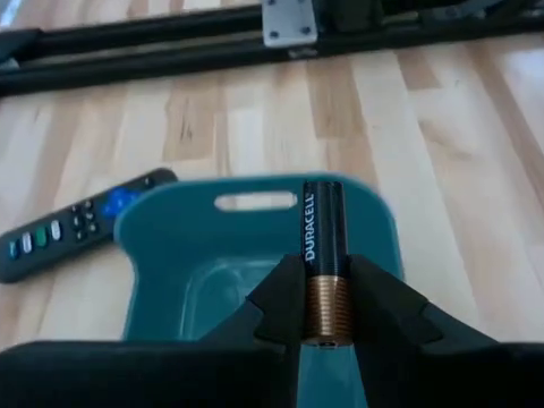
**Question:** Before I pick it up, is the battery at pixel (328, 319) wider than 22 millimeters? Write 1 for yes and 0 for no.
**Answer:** 0

